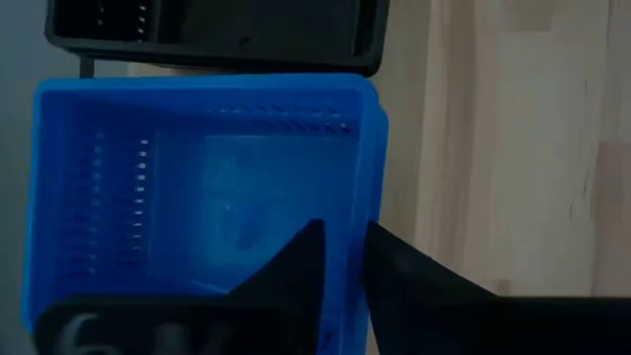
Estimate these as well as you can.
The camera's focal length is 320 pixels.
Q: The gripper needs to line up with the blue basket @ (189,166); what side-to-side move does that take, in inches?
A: Something like 3.2 inches left.
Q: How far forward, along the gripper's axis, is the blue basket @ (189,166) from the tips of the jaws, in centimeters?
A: Roughly 7.2 centimeters.
